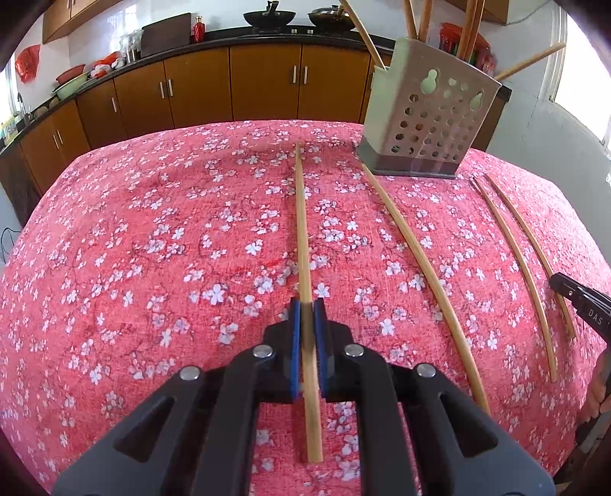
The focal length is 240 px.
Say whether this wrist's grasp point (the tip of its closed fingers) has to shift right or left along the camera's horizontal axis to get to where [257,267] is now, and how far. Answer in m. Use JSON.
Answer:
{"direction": "left", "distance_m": 0.029}

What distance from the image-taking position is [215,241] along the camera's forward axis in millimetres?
154

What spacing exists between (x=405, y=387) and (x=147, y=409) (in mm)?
81

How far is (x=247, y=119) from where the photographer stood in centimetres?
120.6

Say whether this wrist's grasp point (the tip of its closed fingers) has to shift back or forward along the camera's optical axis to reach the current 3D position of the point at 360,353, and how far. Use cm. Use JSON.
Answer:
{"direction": "back", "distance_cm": 5.7}

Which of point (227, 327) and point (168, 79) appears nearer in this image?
point (227, 327)

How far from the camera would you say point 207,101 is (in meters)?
1.063

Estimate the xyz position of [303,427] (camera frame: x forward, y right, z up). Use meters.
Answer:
(0.089, -0.001, -0.086)

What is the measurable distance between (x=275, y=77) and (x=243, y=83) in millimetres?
181

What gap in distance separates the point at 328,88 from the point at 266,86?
1.133ft

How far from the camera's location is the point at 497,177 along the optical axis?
11.08 inches

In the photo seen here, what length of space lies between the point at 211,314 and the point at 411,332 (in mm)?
117

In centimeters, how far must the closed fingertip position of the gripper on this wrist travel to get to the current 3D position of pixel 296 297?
0.9

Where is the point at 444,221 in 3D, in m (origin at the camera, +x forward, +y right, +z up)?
(0.187, 0.128, 0.026)

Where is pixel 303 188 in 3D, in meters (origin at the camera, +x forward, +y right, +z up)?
(0.192, 0.000, 0.051)

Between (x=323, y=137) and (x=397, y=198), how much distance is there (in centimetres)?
12.7

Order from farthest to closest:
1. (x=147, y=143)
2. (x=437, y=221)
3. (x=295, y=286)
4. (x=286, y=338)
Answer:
(x=147, y=143), (x=437, y=221), (x=295, y=286), (x=286, y=338)

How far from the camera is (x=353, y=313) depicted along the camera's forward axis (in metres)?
0.130

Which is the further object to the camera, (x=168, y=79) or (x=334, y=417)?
(x=168, y=79)

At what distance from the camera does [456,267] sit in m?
0.154

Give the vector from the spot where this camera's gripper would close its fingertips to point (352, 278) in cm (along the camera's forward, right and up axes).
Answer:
(1.4, 3.0, 1.6)

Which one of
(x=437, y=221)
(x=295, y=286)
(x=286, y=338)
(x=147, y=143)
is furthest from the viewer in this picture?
(x=147, y=143)

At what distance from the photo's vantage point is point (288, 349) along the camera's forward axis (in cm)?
7.9

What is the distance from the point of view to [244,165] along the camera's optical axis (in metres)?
0.213

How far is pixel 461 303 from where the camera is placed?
0.136 metres

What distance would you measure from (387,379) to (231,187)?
0.601 feet

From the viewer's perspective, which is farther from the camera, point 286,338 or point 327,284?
point 327,284
